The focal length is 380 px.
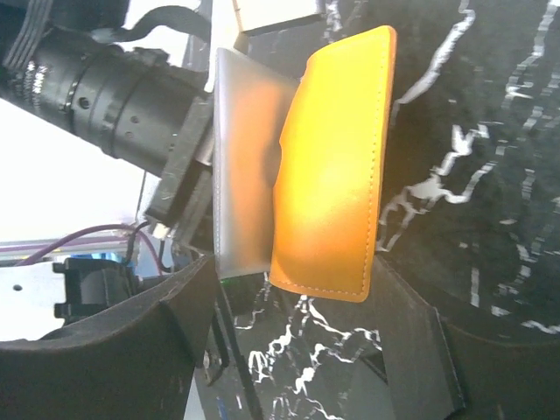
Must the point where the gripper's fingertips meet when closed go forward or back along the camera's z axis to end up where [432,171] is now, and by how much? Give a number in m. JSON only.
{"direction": "forward", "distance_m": 0.022}

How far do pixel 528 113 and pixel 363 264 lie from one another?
3.24 inches

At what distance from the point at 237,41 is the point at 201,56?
267 millimetres

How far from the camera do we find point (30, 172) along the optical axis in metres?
0.62

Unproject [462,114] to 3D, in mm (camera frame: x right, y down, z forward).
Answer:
(78, -41, 157)

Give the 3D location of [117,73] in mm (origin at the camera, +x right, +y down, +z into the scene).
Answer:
(-82, -69, 195)

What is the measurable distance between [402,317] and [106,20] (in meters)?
0.18

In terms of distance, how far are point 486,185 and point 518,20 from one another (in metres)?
0.06

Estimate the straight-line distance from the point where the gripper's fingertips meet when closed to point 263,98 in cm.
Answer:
6.9

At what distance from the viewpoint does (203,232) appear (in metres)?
0.22

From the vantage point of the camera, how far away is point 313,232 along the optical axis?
0.498 feet

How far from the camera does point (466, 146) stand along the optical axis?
15.6 cm

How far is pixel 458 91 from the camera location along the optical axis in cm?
15.9

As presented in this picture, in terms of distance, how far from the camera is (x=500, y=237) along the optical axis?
5.66 inches

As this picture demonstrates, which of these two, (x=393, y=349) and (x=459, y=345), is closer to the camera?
(x=459, y=345)

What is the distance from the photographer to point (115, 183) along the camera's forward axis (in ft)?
2.30

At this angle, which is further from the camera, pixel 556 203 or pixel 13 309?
pixel 13 309

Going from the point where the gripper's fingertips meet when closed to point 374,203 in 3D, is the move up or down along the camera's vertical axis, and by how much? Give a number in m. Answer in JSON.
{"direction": "up", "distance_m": 0.023}

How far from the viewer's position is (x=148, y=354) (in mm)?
81

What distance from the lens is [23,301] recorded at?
33.4 centimetres

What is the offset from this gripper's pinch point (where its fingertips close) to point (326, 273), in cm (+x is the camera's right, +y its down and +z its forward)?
(1.3, 0.5, 0.0)

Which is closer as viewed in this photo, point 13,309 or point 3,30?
point 3,30

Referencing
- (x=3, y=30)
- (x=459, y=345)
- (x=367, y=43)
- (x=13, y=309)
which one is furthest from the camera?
(x=13, y=309)

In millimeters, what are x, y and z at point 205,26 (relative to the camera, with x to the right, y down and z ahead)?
(-36, -88, 185)

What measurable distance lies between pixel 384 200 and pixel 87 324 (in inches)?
5.97

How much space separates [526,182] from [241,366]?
0.30 m

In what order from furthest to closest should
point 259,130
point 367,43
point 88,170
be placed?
point 88,170, point 259,130, point 367,43
